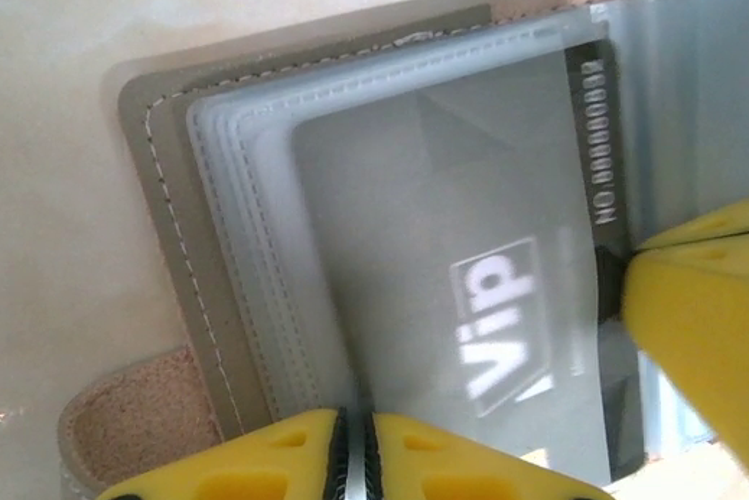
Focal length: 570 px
* **Hand cam up/down from the tool axis for the grey VIP card @ 476,315:** up
* **TCP lateral offset to the holder @ 172,255:** left: 28 millimeters
* **the holder @ 172,255 approach depth from the fingertips:** 6 millimeters
* **the holder @ 172,255 vert. offset from the tool axis, wrist cam:** up: 31 millimeters
* **the grey VIP card @ 476,315 left-right offset relative to the gripper:** right: 20 millimeters
* **the grey VIP card @ 476,315 forward offset from the fingertips along the gripper's pointing direction:** 8 millimeters
